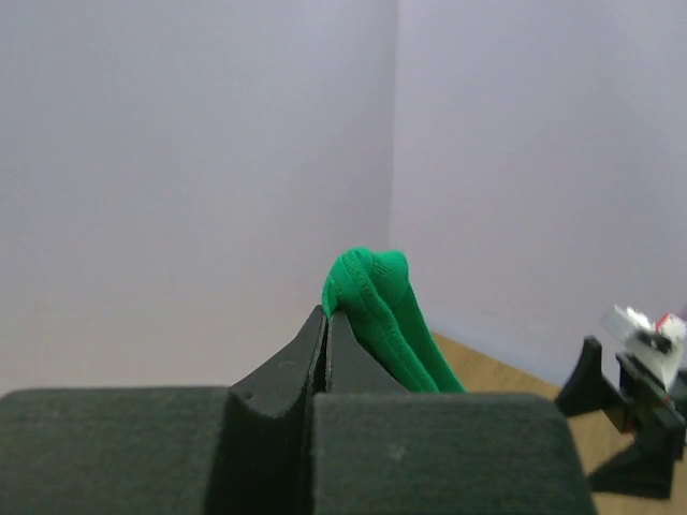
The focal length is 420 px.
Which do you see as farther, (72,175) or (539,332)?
(539,332)

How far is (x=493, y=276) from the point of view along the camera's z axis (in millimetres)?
894

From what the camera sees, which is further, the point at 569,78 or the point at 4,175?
the point at 569,78

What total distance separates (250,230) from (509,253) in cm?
51.7

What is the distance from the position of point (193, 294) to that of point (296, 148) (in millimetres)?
288

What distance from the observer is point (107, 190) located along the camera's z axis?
493mm

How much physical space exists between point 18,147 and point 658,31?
2.670 feet

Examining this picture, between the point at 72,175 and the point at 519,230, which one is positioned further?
the point at 519,230

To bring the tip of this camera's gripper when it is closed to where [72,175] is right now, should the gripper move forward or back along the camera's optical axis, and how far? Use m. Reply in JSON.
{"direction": "forward", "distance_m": 0.309}

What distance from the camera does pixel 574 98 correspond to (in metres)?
0.682

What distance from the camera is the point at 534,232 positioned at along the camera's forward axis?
0.804 metres

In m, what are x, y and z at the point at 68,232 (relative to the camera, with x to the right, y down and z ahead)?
(-0.317, -0.035, 0.473)

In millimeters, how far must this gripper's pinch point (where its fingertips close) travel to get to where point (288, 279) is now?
643

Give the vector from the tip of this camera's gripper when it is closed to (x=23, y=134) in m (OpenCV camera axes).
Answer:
(-0.317, -0.145, 0.264)

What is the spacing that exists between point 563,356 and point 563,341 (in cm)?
3.5

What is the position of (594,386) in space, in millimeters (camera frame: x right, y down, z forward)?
(284, 142, 478)

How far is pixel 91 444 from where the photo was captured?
0.031 metres

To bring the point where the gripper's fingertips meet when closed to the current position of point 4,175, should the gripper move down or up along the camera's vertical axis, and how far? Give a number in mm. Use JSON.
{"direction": "up", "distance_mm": 104}

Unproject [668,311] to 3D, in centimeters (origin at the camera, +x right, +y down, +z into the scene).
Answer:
(54.9, 8.2, 70.9)

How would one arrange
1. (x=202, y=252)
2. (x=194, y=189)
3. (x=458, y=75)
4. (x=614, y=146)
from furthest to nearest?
(x=458, y=75), (x=614, y=146), (x=202, y=252), (x=194, y=189)

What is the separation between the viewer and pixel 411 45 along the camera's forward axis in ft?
2.667

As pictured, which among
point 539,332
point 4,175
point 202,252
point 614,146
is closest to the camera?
point 4,175

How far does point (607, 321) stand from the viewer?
426mm

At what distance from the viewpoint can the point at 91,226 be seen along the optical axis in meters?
0.491

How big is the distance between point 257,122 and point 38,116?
0.910 feet

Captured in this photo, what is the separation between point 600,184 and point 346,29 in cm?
50.2

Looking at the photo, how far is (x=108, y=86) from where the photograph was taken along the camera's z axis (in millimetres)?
458
